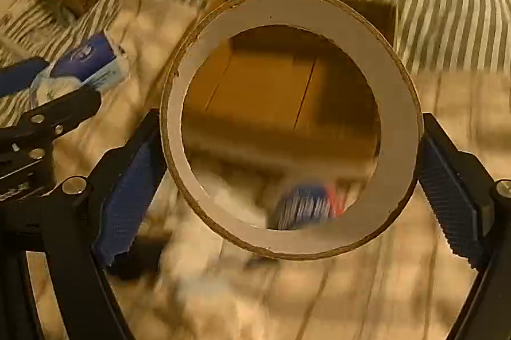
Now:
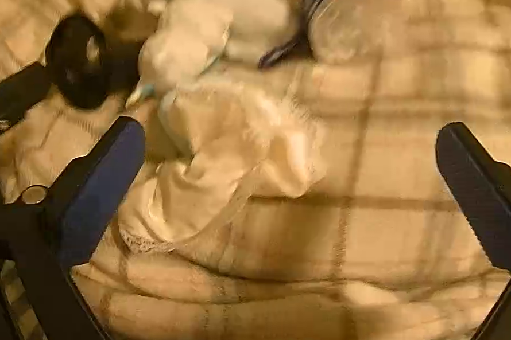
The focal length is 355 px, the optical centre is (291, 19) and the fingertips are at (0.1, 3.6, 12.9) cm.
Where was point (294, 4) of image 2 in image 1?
[272, 220]
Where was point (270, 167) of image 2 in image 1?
out of view
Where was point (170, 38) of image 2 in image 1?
[180, 251]
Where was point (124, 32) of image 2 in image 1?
[148, 231]
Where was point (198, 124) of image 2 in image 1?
[199, 322]
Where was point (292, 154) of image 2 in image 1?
[256, 339]
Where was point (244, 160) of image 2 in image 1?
out of view
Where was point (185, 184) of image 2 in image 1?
out of view
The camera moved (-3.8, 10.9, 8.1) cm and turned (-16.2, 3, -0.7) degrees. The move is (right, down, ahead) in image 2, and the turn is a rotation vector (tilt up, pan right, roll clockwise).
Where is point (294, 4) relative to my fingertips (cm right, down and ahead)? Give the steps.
In image 1: (272, 220)
Lens distortion: too large to triangulate
Depth ≈ 24.7 cm
Right of the camera = (x − centre x) × depth ÷ focal length = (294 − 291) × 24.7 ÷ 355 = 0.2 cm
Down from the camera = (y − centre y) × depth ÷ focal length = (4 − 19) × 24.7 ÷ 355 = -1.0 cm
From the fingertips = (right, down, depth) − fingertips = (0.2, -1.0, 24.7) − (0.1, 3.6, 12.9) = (0.1, -4.6, 11.8) cm
Is that point where the fingertips would close? no
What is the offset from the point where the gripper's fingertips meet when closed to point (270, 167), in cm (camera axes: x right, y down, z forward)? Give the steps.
In image 1: out of view, so can't triangulate
Depth ≈ 13.2 cm
Right of the camera ≈ -0.9 cm
Down from the camera ≈ 5.9 cm
From the fingertips = (right, down, depth) − fingertips = (-0.9, 5.9, 13.2) − (0.1, 3.6, 12.9) = (-1.0, 2.3, 0.3) cm
Is that point where the fingertips would close? no
